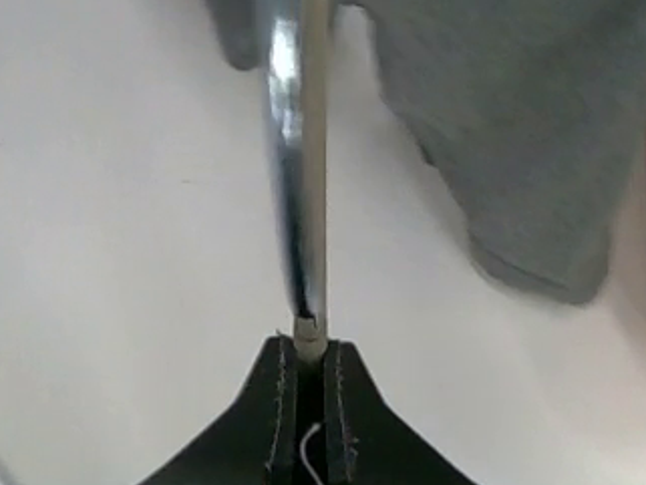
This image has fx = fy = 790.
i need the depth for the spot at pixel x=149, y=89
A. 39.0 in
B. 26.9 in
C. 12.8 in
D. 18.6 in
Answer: B
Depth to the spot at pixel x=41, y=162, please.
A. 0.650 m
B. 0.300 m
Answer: A
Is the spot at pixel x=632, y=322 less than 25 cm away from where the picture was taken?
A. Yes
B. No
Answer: B
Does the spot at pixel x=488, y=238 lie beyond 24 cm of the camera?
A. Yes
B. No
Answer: A
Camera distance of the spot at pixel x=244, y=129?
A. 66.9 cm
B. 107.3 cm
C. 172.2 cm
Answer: A
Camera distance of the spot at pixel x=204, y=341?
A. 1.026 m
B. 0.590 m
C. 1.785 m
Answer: B
